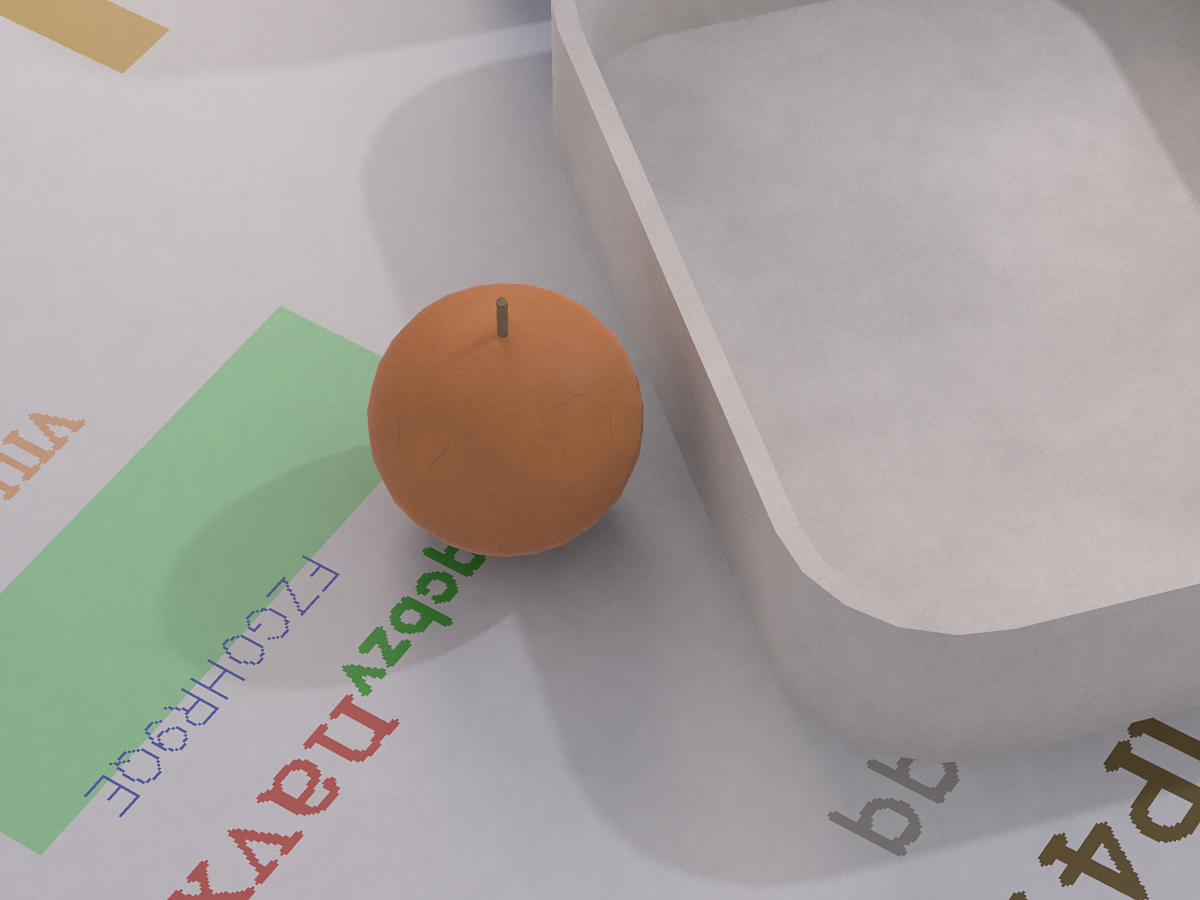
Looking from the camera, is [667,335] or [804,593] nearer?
[804,593]

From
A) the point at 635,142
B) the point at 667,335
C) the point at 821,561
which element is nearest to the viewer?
the point at 821,561

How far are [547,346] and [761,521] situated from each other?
6.0 cm

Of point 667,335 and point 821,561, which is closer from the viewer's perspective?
point 821,561

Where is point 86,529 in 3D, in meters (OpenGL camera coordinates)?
(-0.117, -0.018, -0.832)

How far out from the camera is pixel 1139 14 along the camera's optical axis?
0.939 metres

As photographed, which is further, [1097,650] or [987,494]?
[987,494]

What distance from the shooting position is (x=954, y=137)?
35.82 inches

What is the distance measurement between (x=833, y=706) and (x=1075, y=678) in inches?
2.06

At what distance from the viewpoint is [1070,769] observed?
788 mm

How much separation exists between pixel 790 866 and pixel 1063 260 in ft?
0.616

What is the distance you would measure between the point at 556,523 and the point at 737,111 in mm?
161

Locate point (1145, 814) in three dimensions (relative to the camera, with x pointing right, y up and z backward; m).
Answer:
(0.116, -0.078, -0.780)

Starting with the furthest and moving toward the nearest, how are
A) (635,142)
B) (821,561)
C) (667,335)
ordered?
(635,142) → (667,335) → (821,561)

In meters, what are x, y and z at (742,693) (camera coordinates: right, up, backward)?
(0.031, -0.053, -0.801)

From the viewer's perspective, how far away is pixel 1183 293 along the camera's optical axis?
34.45 inches

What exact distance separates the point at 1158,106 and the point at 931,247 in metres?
0.077

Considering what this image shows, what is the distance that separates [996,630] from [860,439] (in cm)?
10.0

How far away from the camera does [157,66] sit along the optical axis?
0.931 m

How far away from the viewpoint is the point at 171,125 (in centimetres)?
91.7

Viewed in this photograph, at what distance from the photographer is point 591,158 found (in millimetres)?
870

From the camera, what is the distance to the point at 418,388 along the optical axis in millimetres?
792

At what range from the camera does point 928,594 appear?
2.674 feet
